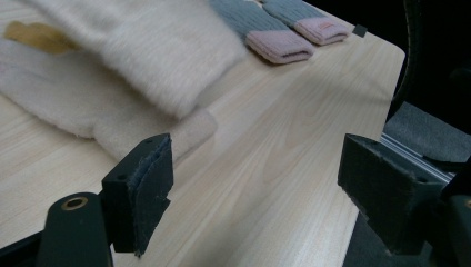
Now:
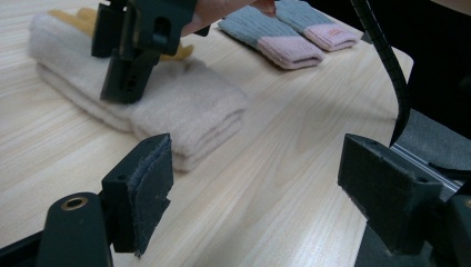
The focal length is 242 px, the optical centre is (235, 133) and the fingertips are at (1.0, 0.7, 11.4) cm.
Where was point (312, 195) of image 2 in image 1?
[301, 191]
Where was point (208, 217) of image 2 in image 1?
[193, 216]
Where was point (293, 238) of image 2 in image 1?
[281, 235]
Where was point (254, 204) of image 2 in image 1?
[242, 201]
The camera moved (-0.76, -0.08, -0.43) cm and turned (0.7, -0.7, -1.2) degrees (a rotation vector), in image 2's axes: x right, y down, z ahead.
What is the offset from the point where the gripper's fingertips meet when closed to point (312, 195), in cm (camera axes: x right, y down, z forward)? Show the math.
Match in image 1: (301, 191)
Lens distortion: small
Corrected for the turn = (301, 191) rotated by (-0.7, 0.7, 1.2) degrees = (303, 196)
Parallax in x = 303 - 312 = -9 px, too small to triangulate
Estimated depth ≈ 18.0 cm
Right of the camera = (x - centre x) * depth / focal length = (312 - 235) * 18.0 / 242 = 5.7 cm
Down from the camera = (y - centre y) * depth / focal length = (195 - 133) * 18.0 / 242 = 4.6 cm
From the fingertips = (right, down, depth) - fingertips = (5.7, 4.6, 18.0) - (1.0, 0.7, 11.4) = (4.7, 3.9, 6.6) cm
If I closed now, would that point be between the fingertips? no
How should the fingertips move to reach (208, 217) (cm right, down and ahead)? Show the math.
Match in image 1: (193, 216)
Lens distortion: small
Corrected for the turn = (193, 216) rotated by (-0.7, 0.7, 1.2) degrees = (194, 218)
Parallax in x = 194 - 208 = -14 px
Pixels from centre = 194 - 235 = -41 px
Depth = (focal length * move right - pixels from centre * move ahead) / parallax = (242 * (-0.76) - (-41) * (-0.43)) / (-14) = (-183.92 - 17.63) / (-14) = -201.55 / (-14) = 14.4 cm
Right of the camera = (x - centre x) * depth / focal length = (208 - 235) * 14.4 / 242 = -1.6 cm
Down from the camera = (y - centre y) * depth / focal length = (217 - 133) * 14.4 / 242 = 5.0 cm
From the fingertips = (right, down, depth) - fingertips = (-1.6, 5.0, 14.4) - (1.0, 0.7, 11.4) = (-2.6, 4.3, 3.0) cm
If I closed now, would that point be between the fingertips? no
